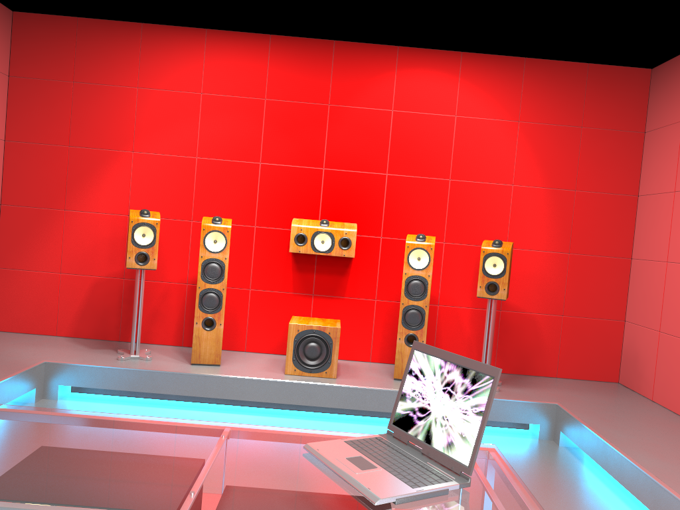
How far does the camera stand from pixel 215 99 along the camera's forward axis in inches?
181

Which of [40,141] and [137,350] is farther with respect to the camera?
[40,141]

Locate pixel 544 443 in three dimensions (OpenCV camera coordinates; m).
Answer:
(1.35, 1.24, 3.87)

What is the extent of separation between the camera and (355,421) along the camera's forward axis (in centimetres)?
398

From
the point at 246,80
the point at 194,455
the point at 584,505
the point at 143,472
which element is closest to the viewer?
the point at 143,472

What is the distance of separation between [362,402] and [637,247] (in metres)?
2.51

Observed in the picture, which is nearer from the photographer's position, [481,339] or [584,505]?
[584,505]

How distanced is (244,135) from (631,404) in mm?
3438

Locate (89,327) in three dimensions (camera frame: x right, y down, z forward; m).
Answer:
(-1.98, 0.58, 4.66)

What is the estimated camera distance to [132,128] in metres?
4.60

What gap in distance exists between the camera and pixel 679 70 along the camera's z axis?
423cm

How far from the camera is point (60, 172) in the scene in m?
4.61

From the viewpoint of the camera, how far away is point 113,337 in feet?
15.3

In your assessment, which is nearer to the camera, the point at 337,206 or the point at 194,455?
the point at 194,455

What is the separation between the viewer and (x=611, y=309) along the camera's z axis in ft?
15.4

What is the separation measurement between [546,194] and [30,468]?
13.7ft

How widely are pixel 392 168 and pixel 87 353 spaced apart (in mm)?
2640

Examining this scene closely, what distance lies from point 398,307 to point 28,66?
3.45m

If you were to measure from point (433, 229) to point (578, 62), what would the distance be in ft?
5.69

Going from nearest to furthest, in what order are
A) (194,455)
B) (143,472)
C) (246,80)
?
(143,472), (194,455), (246,80)

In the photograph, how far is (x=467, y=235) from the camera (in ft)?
15.3

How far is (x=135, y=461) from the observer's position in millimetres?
1381

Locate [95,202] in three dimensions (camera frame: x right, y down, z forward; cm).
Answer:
(-192, -41, 462)
